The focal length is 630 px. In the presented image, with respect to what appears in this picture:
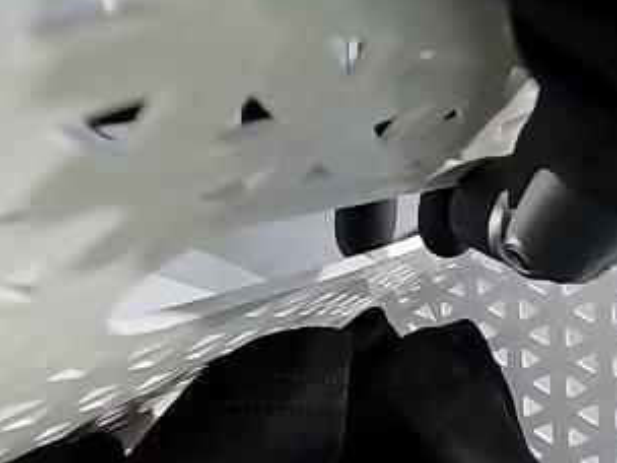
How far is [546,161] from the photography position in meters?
0.077

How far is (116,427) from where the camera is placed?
15.4cm

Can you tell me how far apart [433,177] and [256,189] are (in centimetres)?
4.3

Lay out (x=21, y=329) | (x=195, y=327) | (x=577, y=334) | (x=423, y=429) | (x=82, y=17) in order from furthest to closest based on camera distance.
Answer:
(x=577, y=334) > (x=423, y=429) > (x=195, y=327) > (x=21, y=329) > (x=82, y=17)

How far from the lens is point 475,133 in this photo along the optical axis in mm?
102

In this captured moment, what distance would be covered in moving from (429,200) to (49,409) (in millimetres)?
80

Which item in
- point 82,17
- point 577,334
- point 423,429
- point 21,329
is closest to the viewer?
point 82,17

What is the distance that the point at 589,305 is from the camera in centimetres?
23.2

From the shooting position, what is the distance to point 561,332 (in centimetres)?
24.2

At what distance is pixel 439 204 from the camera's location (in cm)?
12.8

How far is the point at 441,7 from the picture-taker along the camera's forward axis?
0.064m

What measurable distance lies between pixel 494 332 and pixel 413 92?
0.200 meters

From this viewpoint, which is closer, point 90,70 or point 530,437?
point 90,70

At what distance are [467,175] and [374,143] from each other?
3.9 cm

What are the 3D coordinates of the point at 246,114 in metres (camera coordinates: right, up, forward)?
(-0.006, 0.012, 0.064)

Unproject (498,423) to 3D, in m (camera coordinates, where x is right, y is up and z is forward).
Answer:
(0.060, -0.061, 0.200)

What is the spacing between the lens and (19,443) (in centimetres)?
12.5

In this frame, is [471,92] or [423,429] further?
[423,429]

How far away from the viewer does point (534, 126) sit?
7.7 cm

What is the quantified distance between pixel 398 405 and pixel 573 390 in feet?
0.309

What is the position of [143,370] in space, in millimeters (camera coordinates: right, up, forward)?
(-32, -27, 130)

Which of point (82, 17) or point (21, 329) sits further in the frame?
point (21, 329)

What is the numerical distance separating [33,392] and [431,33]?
0.082 metres
